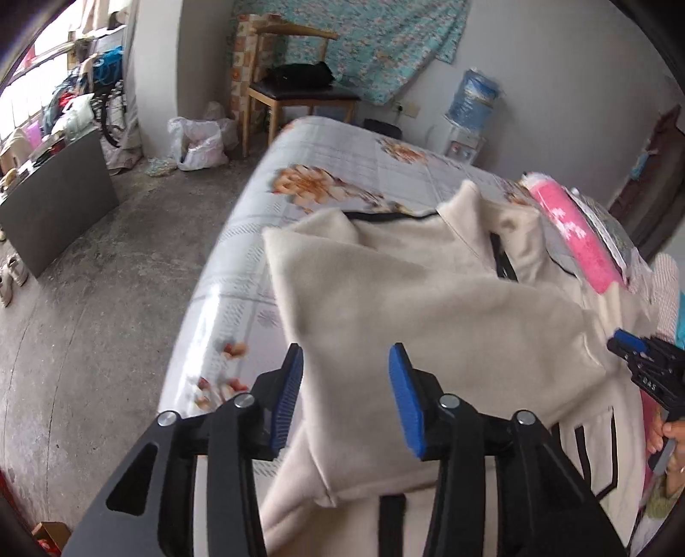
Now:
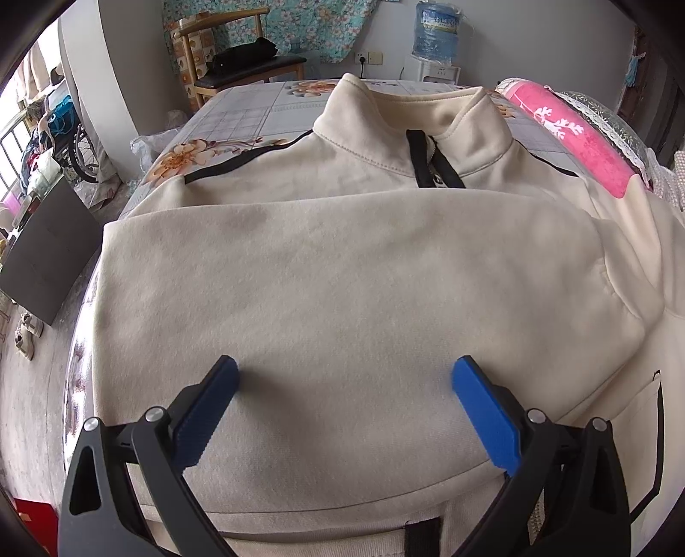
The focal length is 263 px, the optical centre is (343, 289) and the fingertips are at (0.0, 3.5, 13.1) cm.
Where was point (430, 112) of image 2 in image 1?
[498, 215]
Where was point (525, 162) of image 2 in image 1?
[547, 265]
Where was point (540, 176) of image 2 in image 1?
[554, 276]
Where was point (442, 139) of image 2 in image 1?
[505, 241]
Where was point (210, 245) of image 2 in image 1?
[393, 285]
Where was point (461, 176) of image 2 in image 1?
[515, 271]
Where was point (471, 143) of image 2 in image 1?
[523, 249]
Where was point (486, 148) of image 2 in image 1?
[530, 255]
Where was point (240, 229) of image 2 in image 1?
[412, 280]
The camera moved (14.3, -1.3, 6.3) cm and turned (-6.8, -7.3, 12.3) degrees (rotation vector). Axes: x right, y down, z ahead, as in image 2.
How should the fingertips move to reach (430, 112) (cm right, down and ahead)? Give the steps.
In image 1: (498, 215)
Lens distortion: too large to triangulate
Depth by eye ≈ 21.2 cm
Right of the camera ≈ 8.9 cm
Down from the camera ≈ -17.9 cm
From the fingertips = (right, down, depth) − fingertips = (8.9, -17.9, 21.2) − (0.0, 3.5, 13.1) = (8.9, -21.4, 8.1) cm
Would closing now pinch that exact spot? no
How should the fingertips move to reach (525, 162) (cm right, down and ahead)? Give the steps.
In image 1: (547, 265)
Lens distortion: too large to triangulate
Depth by eye ≈ 19.2 cm
Right of the camera ≈ 18.1 cm
Down from the camera ≈ -12.5 cm
From the fingertips = (right, down, depth) − fingertips = (18.1, -12.5, 19.2) − (0.0, 3.5, 13.1) = (18.1, -16.0, 6.1) cm
Would closing now pinch that exact spot? no
